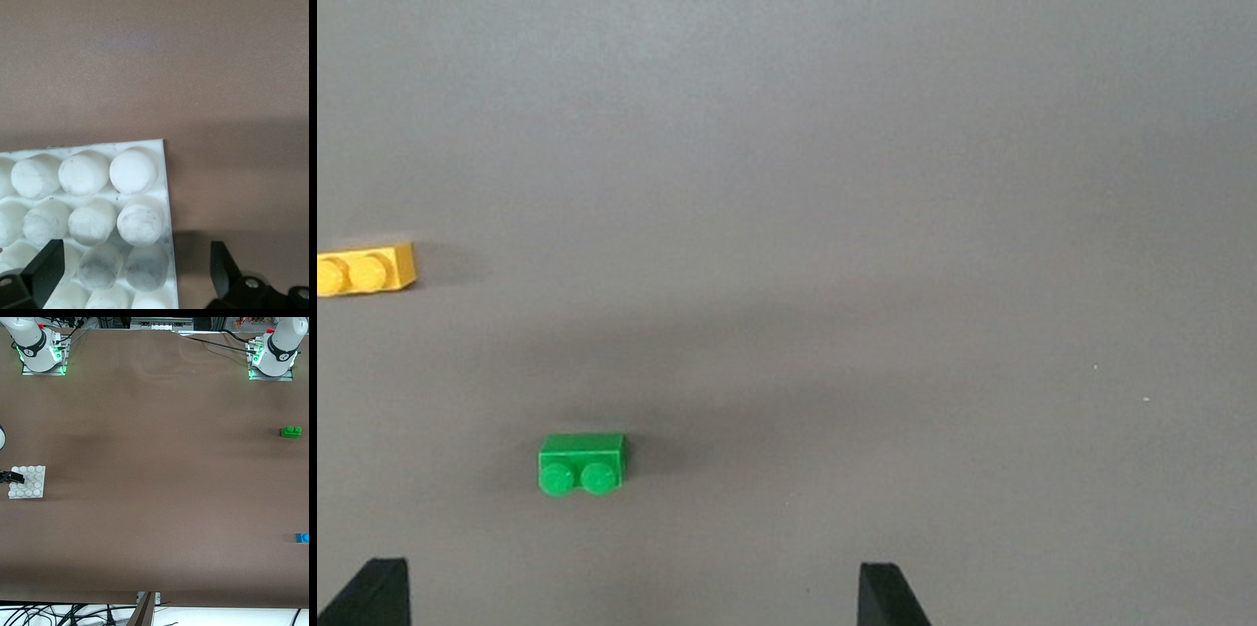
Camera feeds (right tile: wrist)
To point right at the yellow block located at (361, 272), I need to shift 22.0 centimetres to the left and 4.3 centimetres up.
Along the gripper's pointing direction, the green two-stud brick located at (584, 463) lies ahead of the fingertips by 40.4 centimetres.
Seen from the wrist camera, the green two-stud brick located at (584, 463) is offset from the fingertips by 6.7 centimetres to the left.
